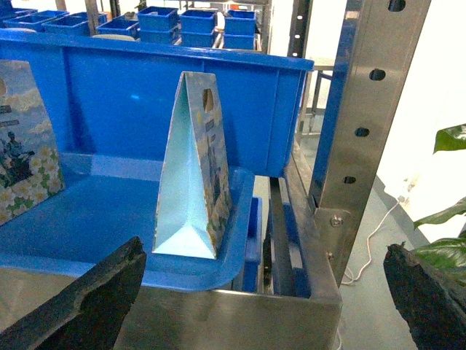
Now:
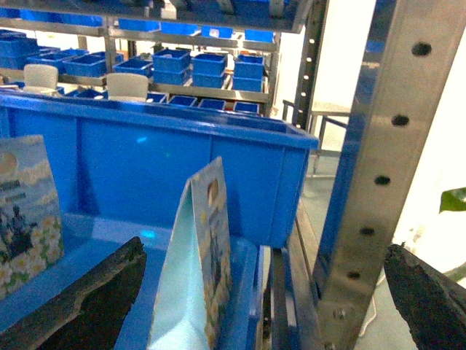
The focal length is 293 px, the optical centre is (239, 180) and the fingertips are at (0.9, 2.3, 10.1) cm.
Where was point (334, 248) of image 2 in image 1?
[328, 160]
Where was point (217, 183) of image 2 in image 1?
[212, 96]
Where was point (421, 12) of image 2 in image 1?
out of view
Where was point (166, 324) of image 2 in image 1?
[169, 228]
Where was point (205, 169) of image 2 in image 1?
[199, 73]
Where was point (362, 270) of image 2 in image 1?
[357, 174]
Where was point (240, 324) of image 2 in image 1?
[240, 232]
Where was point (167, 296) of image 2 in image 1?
[168, 199]
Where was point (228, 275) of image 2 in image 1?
[227, 195]
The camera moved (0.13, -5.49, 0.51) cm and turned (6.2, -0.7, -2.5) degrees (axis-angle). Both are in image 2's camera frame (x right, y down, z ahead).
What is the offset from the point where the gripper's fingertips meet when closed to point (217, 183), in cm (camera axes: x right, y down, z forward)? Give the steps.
Same point in image 1: (212, 96)
Lens distortion: small
With the camera's turn undone = (212, 96) rotated by (-6.2, 0.7, 2.5) degrees = (219, 128)
Disparity in y = 128 - 183 = -55 px
Pixels from centre = 128 - 180 = -52 px
Depth = (focal length × move down - pixels from centre × move ahead) / disparity = (293 × (-5.49) - (-52) × 0.51) / (-55) = (-1608.57 - (-26.52)) / (-55) = -1582.05 / (-55) = 28.8 cm
Right of the camera = (x - centre x) × depth / focal length = (217 - 239) × 28.8 / 293 = -2.2 cm
Down from the camera = (y - centre y) × depth / focal length = (183 - 180) × 28.8 / 293 = 0.3 cm
From the fingertips = (right, down, depth) - fingertips = (-2.2, 0.3, 28.8) - (0.9, 2.3, 10.1) = (-3.1, -2.0, 18.7) cm
Is that point where the fingertips would close? no
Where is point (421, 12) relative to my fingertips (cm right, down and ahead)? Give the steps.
Same point in image 1: out of view, so can't triangulate
Estimated depth ≈ 19.1 cm
Right of the camera = (x - centre x) × depth / focal length = (421 - 239) × 19.1 / 293 = 11.9 cm
Down from the camera = (y - centre y) × depth / focal length = (12 - 180) × 19.1 / 293 = -11.0 cm
From the fingertips = (right, down, depth) - fingertips = (11.9, -11.0, 19.1) - (0.9, 2.3, 10.1) = (11.0, -13.3, 9.0) cm
Is that point where the fingertips would close? no
